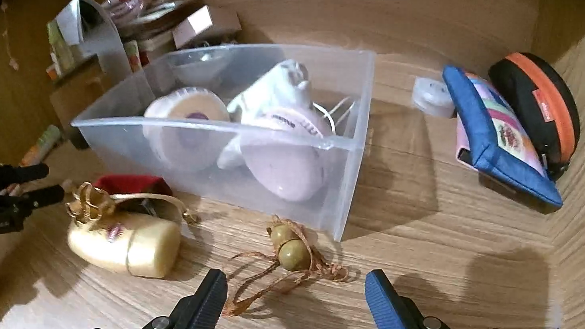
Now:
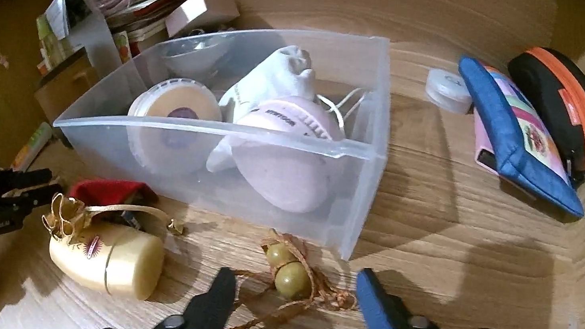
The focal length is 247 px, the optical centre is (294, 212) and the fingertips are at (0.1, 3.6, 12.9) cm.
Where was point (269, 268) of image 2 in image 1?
[274, 247]
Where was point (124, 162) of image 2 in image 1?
[142, 159]
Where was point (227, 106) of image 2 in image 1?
[235, 112]
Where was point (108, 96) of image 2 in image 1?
[120, 102]
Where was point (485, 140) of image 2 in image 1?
[464, 139]
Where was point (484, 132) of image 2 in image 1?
[464, 133]
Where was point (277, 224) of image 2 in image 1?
[279, 211]
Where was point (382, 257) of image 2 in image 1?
[369, 239]
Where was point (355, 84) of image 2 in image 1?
[346, 93]
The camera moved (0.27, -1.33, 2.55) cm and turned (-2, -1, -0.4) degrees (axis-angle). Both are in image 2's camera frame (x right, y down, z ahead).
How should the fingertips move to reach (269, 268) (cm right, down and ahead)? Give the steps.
In image 1: (274, 247)
Lens distortion: small
With the camera's turn undone = (274, 247) rotated by (2, 1, 0.4) degrees = (278, 238)
Disparity in y = 238 − 268 = -30 px
Pixels from centre = 238 − 212 = 26 px
Depth = (focal length × move down − pixels from centre × move ahead) ÷ disparity = (247 × (-1.33) − 26 × 2.55) ÷ (-30) = (-328.51 − 66.3) ÷ (-30) = -394.81 ÷ (-30) = 13.2 cm
Right of the camera = (x − centre x) × depth ÷ focal length = (269 − 294) × 13.2 ÷ 247 = -1.3 cm
Down from the camera = (y − centre y) × depth ÷ focal length = (268 − 212) × 13.2 ÷ 247 = 3.0 cm
From the fingertips = (right, down, depth) − fingertips = (-1.3, 3.0, 13.2) − (0.1, 3.6, 12.9) = (-1.4, -0.6, 0.3) cm
Would the fingertips close on that exact spot? yes
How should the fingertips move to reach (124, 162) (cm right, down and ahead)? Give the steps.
In image 1: (142, 159)
Lens distortion: too large to triangulate
Depth by eye ≈ 14.3 cm
Right of the camera ≈ -12.1 cm
Down from the camera ≈ -3.5 cm
From the fingertips = (right, down, depth) − fingertips = (-12.1, -3.5, 14.3) − (0.1, 3.6, 12.9) = (-12.2, -7.1, 1.4) cm
Would the fingertips close on that exact spot? no
